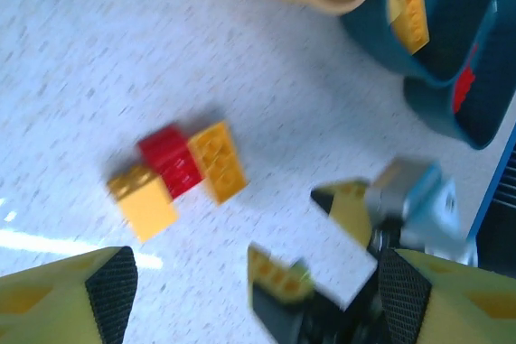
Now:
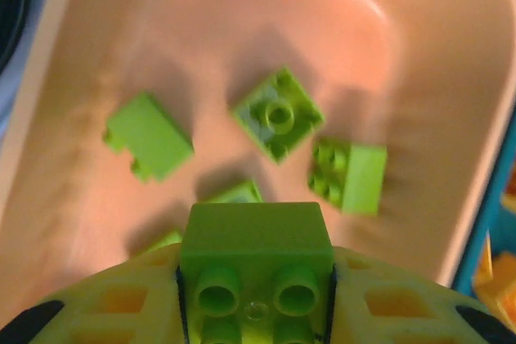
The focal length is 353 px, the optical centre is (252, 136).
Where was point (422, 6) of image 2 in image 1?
out of view
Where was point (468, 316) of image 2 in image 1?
on the gripper
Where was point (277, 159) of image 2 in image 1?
out of view
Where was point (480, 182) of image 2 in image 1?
out of view
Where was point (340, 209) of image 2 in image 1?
out of view
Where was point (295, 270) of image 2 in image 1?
moved
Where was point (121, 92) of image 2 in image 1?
out of view
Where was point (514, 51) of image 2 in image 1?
out of view
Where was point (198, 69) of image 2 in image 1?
out of view
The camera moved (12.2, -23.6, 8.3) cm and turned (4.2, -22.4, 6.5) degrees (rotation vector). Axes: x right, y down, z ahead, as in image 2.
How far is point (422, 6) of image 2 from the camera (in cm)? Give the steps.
In image 1: out of view, so can't triangulate
Depth by eye: about 16.7 cm
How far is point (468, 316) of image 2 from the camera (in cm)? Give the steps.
In image 1: it moves with the camera, so can't triangulate
Depth by eye: about 5.8 cm
